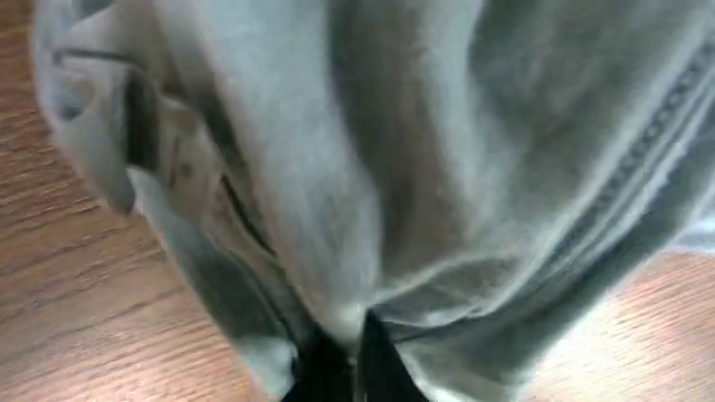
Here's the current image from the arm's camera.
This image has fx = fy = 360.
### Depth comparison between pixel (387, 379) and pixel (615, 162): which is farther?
pixel (615, 162)

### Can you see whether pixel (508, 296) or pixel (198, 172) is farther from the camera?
pixel (508, 296)

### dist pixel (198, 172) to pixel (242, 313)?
0.039 m

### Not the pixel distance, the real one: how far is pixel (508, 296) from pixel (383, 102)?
0.069 m

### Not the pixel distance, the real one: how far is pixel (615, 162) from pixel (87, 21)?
0.138 m

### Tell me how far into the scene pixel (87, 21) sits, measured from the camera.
0.077 m

